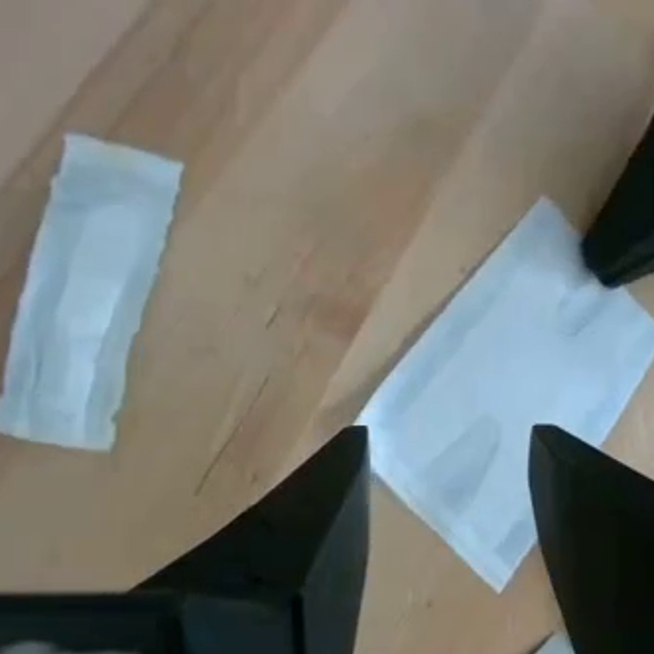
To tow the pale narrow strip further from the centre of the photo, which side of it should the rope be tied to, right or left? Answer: Left
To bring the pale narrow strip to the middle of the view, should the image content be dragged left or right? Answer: Right
